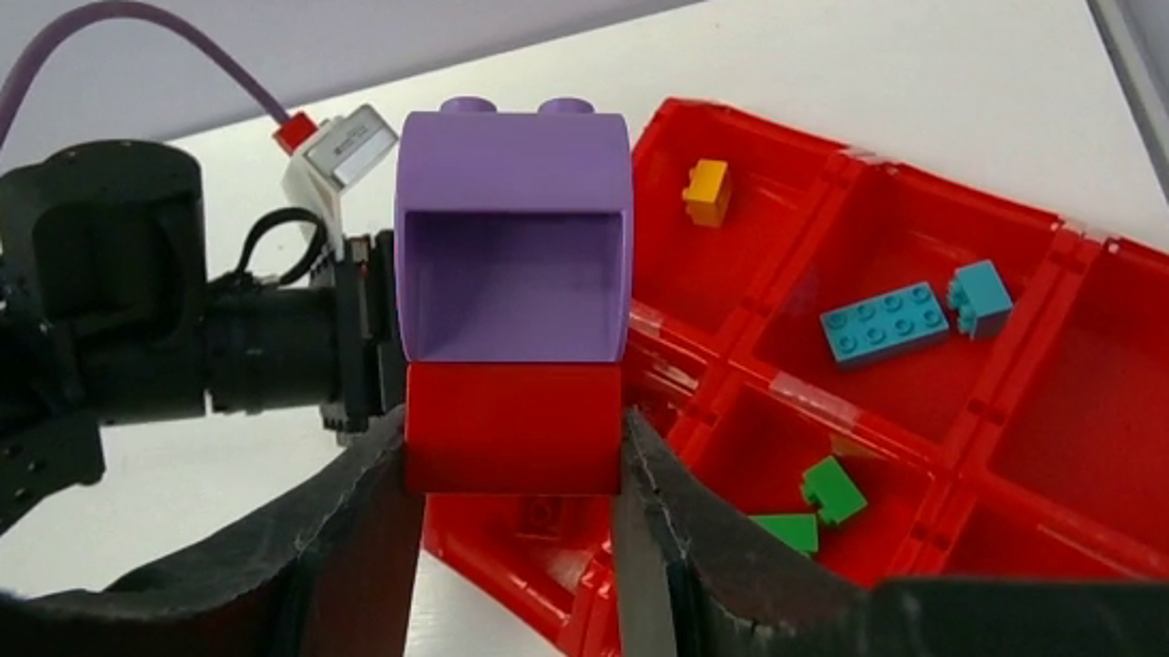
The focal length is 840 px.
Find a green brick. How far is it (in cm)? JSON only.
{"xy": [827, 489], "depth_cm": 43.8}
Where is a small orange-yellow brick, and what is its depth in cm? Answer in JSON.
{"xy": [709, 182], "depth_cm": 54.0}
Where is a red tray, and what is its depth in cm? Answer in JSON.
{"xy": [1048, 450], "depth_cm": 43.9}
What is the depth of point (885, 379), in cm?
48.1
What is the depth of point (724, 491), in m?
0.469
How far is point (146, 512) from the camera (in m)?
0.620
